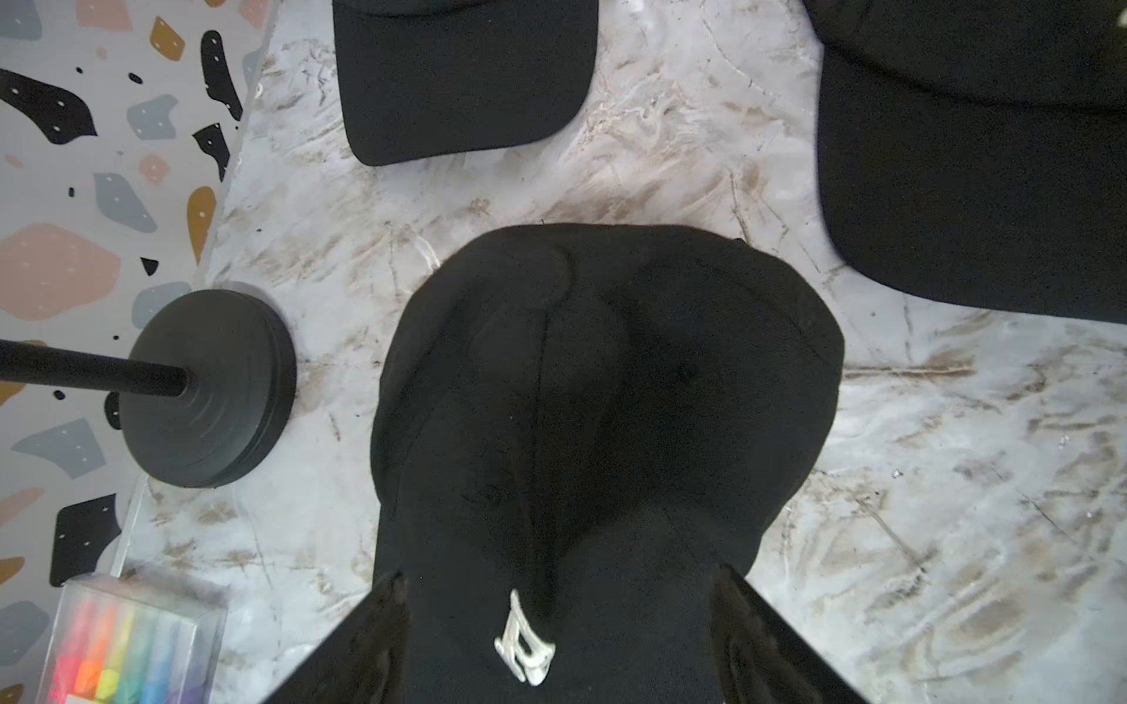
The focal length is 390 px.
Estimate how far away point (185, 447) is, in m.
0.218
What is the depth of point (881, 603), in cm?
16.3
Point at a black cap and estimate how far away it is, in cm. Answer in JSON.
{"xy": [459, 74], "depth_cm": 22.3}
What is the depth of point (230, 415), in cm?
21.8
